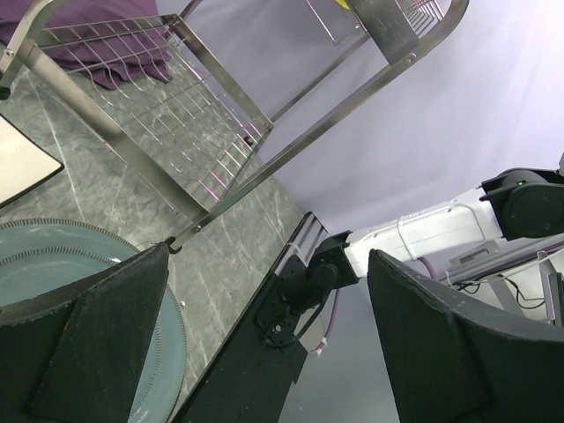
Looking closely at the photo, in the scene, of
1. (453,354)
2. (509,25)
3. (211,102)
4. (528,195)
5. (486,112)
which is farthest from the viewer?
(211,102)

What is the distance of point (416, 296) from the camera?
3.69 inches

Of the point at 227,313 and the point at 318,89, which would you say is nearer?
the point at 227,313

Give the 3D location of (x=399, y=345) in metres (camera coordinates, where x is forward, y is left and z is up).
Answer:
(0.107, -0.037, -0.041)

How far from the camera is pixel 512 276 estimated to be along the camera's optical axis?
0.717 m

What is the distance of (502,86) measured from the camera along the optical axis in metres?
0.622

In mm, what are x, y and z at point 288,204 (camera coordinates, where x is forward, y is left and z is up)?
(773, -17, 22)

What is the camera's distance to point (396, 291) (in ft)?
0.361

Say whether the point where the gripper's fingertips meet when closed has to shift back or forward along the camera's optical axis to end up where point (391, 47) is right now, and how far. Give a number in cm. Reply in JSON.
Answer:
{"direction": "forward", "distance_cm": 14.2}

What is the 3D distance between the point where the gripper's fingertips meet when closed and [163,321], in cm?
25.7

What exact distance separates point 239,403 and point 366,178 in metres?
0.520

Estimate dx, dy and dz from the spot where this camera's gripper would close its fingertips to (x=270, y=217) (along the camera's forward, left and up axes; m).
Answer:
(0.539, 0.014, 0.011)

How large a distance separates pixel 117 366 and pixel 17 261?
0.249 m

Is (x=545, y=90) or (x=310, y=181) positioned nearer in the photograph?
(x=545, y=90)

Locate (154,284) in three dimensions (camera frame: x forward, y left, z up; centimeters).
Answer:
(13.5, 4.9, -2.8)

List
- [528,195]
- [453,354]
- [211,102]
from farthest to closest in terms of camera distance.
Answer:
1. [211,102]
2. [528,195]
3. [453,354]

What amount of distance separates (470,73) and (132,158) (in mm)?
599

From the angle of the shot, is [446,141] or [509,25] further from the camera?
[446,141]

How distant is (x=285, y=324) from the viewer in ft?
1.769

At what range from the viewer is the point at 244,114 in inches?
29.33

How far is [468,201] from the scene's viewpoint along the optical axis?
42.1 cm

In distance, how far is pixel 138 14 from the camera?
24.86 inches

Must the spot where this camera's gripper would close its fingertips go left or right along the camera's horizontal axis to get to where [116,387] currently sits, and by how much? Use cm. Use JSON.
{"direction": "left", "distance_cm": 4.4}

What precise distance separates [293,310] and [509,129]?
528mm

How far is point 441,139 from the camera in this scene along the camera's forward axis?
68.6 centimetres

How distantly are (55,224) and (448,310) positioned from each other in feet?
1.120

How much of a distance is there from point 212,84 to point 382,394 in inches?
27.94
